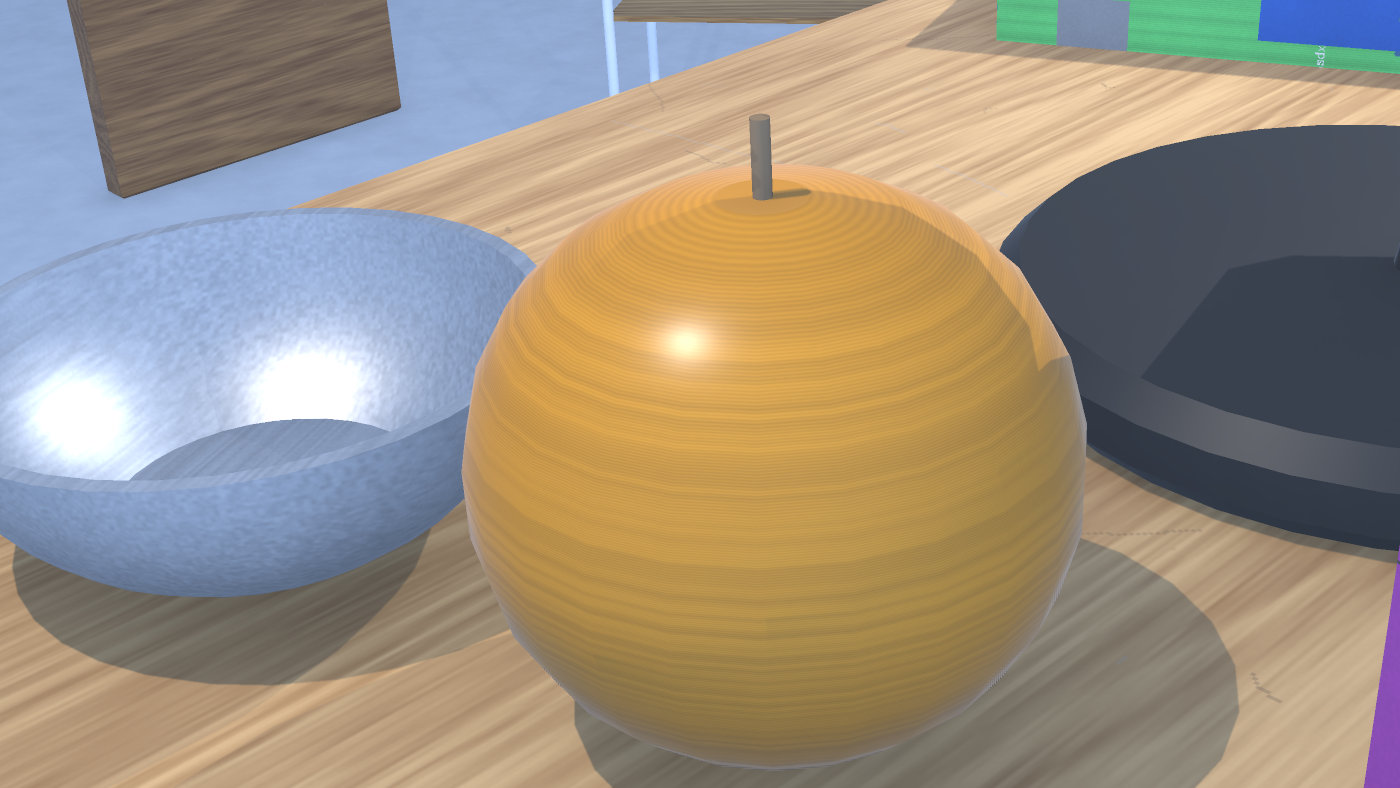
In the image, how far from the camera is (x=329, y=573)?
276mm

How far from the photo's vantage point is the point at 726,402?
204 mm

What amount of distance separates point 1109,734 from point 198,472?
0.160 meters

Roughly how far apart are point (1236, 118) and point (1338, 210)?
104mm

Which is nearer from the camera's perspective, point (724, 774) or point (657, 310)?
point (657, 310)

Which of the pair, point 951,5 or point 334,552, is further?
point 951,5

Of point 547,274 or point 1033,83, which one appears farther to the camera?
point 1033,83

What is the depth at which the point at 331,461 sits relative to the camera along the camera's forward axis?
254 mm

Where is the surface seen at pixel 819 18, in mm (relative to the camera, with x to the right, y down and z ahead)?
(114, -359, 1761)

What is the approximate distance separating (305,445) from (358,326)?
26 millimetres

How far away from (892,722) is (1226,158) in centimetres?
20.3

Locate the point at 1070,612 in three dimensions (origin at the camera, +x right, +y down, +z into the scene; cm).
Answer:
(5.5, 3.2, 27.3)

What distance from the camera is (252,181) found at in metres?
2.177

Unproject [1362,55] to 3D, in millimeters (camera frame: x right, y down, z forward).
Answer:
(172, -88, 477)

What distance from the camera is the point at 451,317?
0.328 metres

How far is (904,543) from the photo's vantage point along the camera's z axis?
0.675ft

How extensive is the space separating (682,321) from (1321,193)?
0.200 meters

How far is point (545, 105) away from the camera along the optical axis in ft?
7.753

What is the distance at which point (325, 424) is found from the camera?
1.079ft

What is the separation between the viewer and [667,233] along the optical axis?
22.1cm

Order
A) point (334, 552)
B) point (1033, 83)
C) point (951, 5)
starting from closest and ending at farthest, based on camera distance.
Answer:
point (334, 552)
point (1033, 83)
point (951, 5)

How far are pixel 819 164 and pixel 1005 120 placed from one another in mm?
54

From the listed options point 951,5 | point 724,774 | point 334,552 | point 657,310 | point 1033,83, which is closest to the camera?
point 657,310
